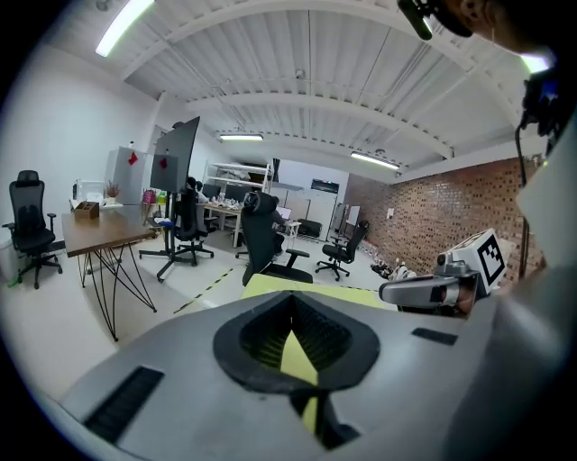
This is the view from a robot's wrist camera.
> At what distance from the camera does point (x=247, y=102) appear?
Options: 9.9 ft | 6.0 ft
6.0 ft
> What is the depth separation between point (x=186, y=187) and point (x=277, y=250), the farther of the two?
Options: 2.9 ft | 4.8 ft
4.8 ft
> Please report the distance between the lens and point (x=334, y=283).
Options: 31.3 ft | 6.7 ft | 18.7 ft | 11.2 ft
6.7 ft
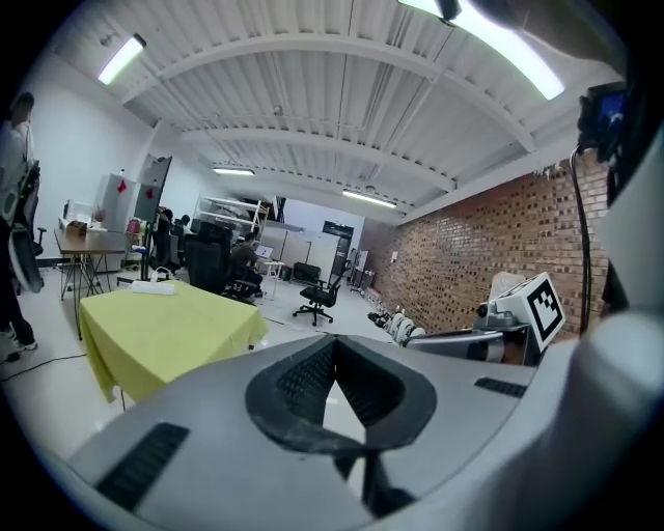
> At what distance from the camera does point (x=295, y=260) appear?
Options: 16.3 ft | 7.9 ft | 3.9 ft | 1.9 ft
16.3 ft
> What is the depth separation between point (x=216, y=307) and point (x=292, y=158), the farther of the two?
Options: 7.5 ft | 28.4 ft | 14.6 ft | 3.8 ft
7.5 ft
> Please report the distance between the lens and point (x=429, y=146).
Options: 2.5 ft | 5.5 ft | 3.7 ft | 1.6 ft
5.5 ft
